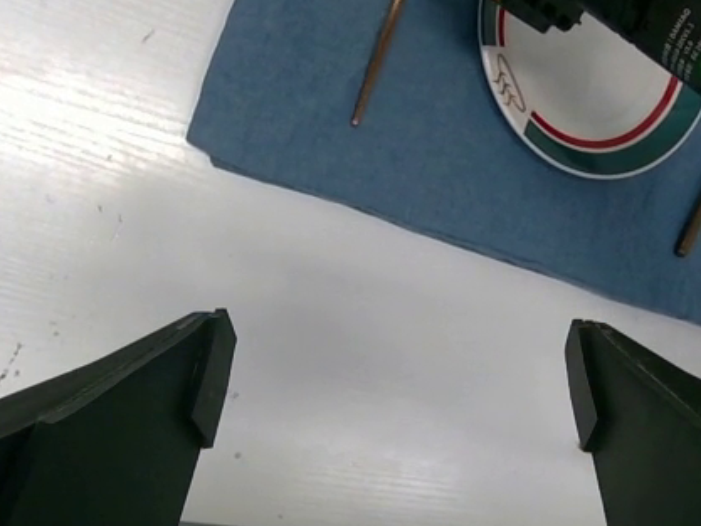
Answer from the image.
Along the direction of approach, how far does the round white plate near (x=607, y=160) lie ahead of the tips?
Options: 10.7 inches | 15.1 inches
10.7 inches
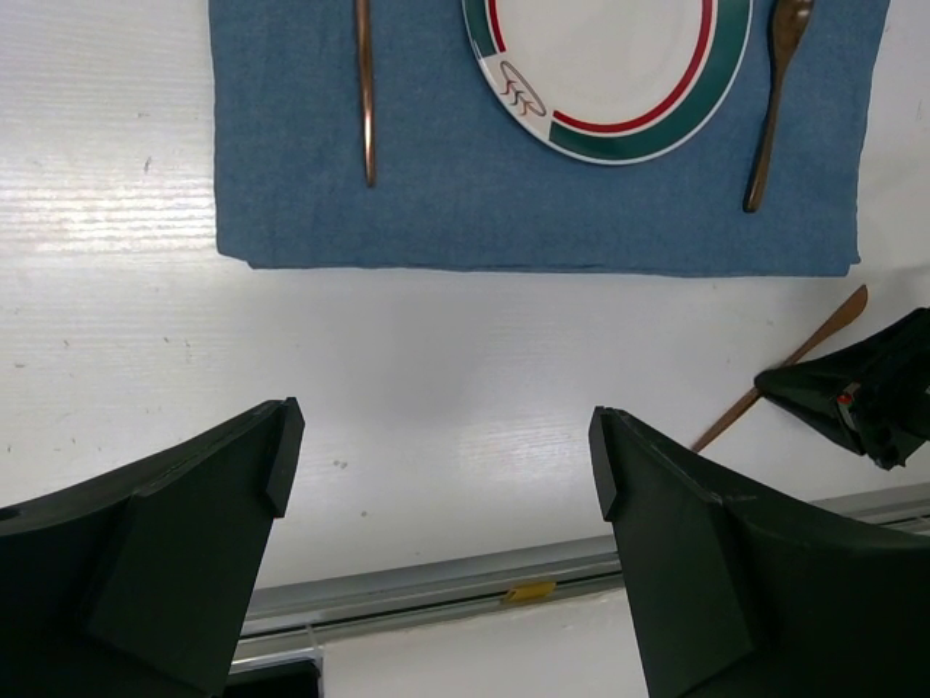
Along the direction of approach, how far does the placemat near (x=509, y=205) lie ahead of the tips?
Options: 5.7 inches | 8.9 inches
8.9 inches
